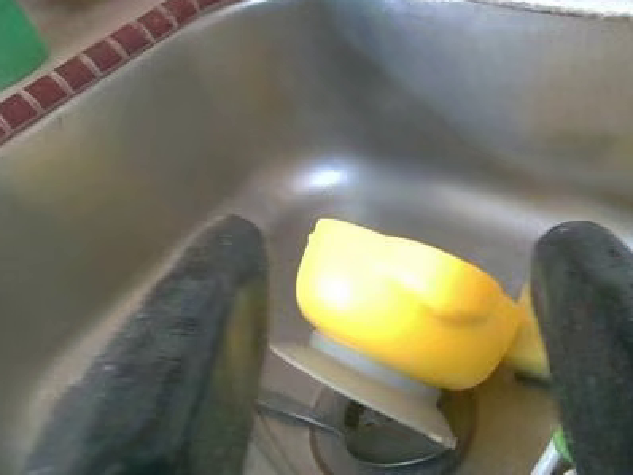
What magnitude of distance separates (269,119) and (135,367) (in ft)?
1.220

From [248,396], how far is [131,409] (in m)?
0.024

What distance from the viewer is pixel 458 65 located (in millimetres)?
326

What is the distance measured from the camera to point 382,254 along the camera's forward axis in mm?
263

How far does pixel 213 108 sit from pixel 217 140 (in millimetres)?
22

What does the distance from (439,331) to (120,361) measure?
0.205 meters

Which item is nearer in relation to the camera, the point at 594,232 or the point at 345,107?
the point at 594,232

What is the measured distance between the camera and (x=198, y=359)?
2.63 inches

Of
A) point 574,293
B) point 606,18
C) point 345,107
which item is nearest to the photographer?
point 574,293

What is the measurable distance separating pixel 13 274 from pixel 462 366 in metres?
0.244

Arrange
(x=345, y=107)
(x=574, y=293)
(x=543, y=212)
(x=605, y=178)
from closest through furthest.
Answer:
(x=574, y=293) < (x=605, y=178) < (x=543, y=212) < (x=345, y=107)

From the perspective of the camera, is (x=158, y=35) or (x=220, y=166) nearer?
(x=158, y=35)

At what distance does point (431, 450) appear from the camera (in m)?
0.303

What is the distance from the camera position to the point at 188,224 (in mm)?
429

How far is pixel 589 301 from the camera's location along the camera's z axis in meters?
0.078

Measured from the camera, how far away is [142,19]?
38.4 cm

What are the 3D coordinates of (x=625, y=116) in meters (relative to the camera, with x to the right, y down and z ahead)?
(0.139, -0.054, 0.277)

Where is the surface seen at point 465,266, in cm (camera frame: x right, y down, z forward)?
(5.7, 1.1, 24.4)

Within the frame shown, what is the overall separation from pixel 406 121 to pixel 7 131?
0.219m

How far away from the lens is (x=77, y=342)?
1.279 ft

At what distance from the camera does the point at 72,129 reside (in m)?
0.362

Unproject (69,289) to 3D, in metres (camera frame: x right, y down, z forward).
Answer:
(-0.143, 0.030, 0.383)

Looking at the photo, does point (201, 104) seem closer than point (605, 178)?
No
